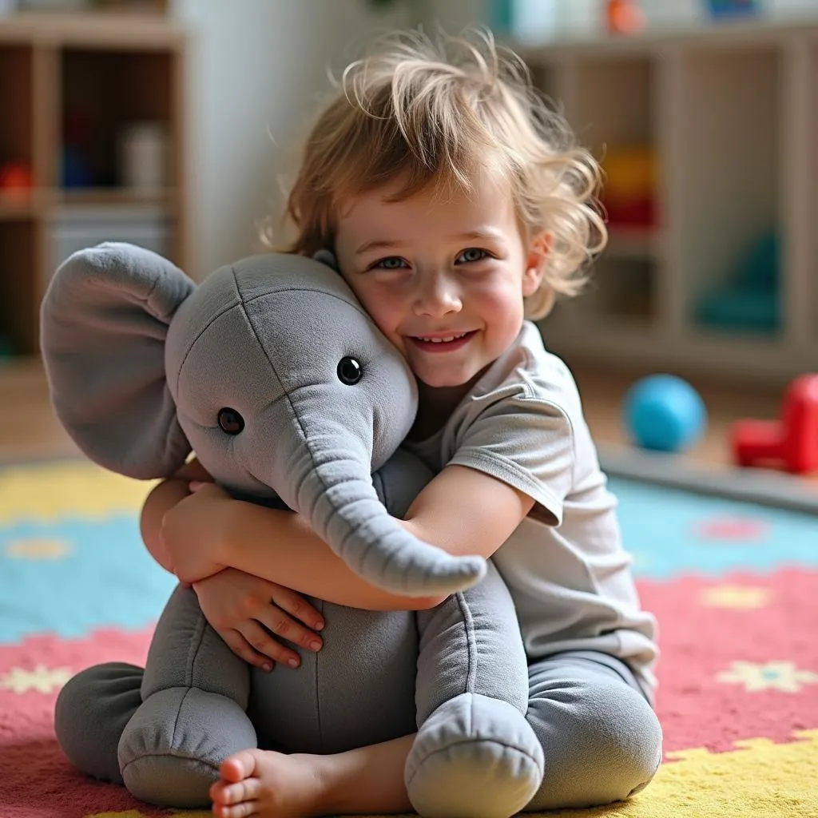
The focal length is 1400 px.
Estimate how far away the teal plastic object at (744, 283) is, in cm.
306.1
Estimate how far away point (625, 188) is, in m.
3.23
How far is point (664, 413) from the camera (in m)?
2.19
